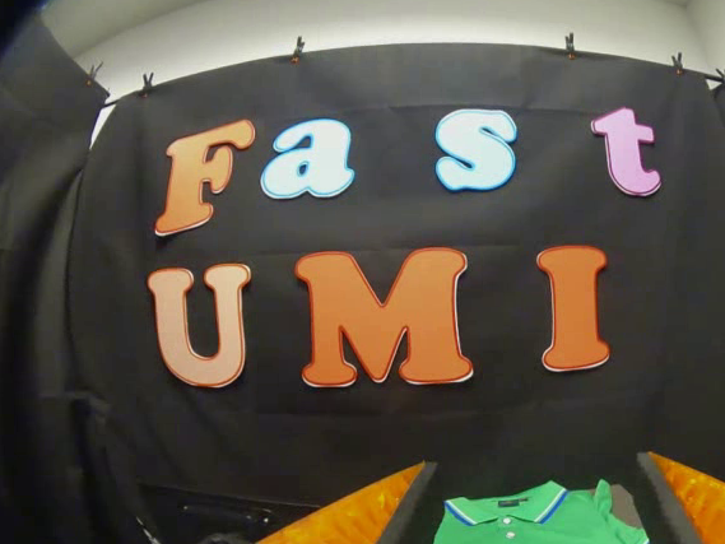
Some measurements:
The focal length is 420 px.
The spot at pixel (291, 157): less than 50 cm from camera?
nope
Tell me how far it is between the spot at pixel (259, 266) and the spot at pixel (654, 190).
roughly 109.2 cm
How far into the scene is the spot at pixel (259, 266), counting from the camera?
108.0 cm, roughly.
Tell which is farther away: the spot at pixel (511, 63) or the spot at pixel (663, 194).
The spot at pixel (511, 63) is more distant.
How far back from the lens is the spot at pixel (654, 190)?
Its depth is about 92.3 cm.
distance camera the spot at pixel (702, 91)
About 93.2 cm from the camera.
